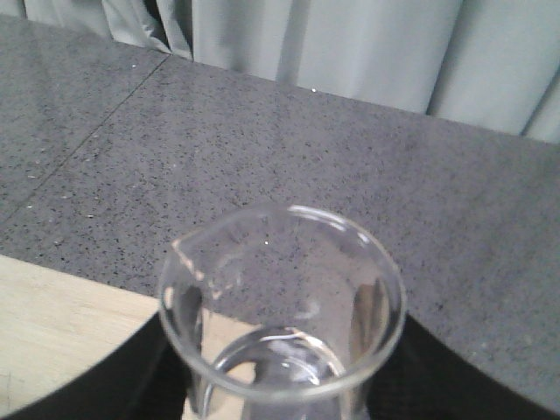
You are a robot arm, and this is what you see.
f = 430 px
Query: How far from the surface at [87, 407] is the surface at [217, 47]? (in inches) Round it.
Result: Around 20 inches.
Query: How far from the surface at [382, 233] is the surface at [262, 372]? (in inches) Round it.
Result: Around 10 inches.
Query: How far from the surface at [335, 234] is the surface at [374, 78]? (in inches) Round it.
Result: Around 17 inches.
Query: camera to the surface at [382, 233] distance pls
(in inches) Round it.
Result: Around 14 inches.
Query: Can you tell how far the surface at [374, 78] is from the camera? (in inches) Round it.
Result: Around 19 inches.
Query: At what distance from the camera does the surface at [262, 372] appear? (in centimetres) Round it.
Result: Around 12 centimetres.
